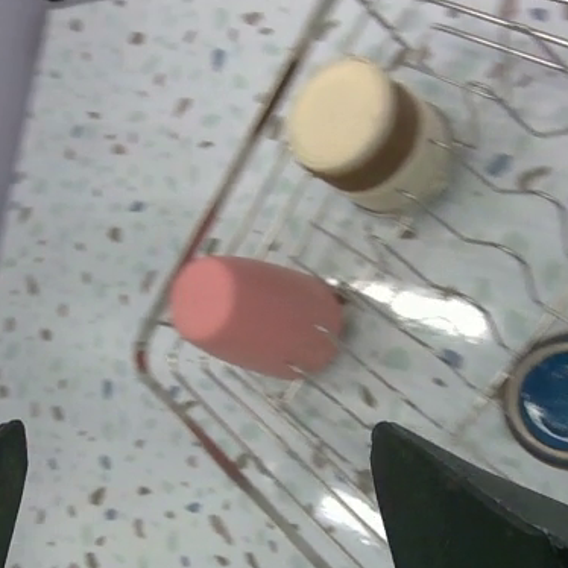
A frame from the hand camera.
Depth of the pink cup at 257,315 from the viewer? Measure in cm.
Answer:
I'd estimate 35 centimetres.
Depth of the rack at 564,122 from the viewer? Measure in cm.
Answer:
I'd estimate 36 centimetres.
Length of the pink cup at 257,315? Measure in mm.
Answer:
111 millimetres or so.
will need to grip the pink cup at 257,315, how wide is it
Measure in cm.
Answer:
Around 7 centimetres, I'd say.
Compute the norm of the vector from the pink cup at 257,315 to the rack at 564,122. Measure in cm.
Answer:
Estimated: 22 centimetres.
